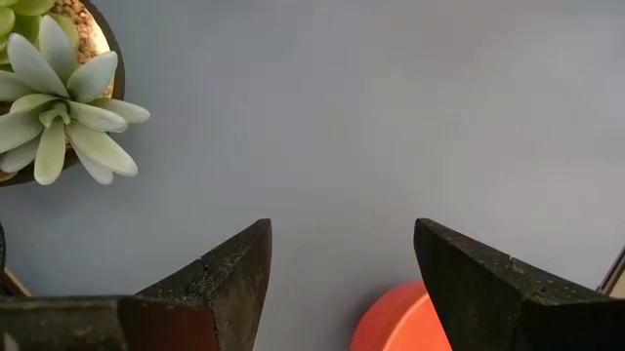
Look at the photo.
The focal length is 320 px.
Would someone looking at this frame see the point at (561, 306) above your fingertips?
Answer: no
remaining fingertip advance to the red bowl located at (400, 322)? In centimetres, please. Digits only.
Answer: 7.1
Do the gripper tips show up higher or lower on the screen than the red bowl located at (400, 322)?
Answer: higher
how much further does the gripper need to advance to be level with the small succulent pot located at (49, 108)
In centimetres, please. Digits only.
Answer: 2.5
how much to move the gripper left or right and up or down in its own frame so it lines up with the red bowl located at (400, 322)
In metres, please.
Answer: right by 0.047, down by 0.109
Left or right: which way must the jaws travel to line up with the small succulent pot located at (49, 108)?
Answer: left
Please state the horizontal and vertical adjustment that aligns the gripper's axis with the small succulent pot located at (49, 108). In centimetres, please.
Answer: left by 11.2, up by 4.0
